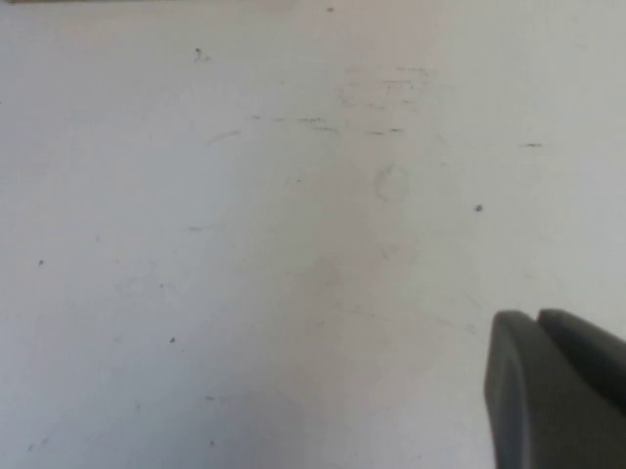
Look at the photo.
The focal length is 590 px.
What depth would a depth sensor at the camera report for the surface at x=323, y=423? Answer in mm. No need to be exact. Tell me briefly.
I'd say 328 mm.
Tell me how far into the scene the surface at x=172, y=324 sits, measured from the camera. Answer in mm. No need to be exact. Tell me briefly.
It's about 379 mm away.
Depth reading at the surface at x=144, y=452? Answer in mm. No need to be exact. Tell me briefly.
Maybe 355 mm.
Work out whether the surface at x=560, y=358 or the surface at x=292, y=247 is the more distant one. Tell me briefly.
I think the surface at x=292, y=247.
